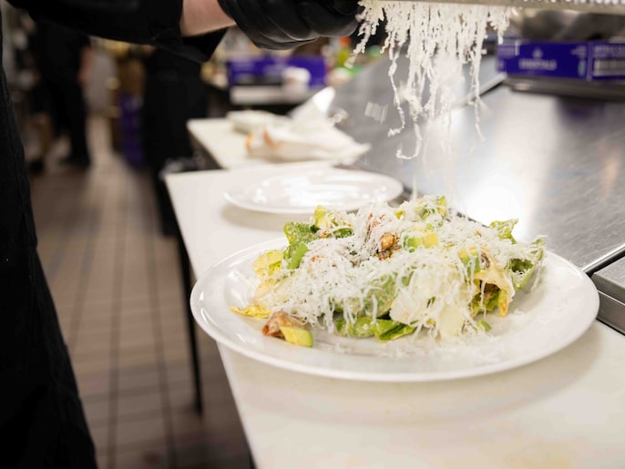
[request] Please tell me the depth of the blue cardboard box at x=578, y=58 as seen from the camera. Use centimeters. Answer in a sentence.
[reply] The image puts the blue cardboard box at x=578, y=58 at a depth of 122.3 centimeters.
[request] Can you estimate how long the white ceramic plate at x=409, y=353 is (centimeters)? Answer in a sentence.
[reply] The physical length of the white ceramic plate at x=409, y=353 comes to roughly 31.3 centimeters.
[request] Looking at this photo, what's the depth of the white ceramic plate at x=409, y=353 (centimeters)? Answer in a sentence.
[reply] Seen from the camera, the white ceramic plate at x=409, y=353 lies at a depth of 71.0 centimeters.
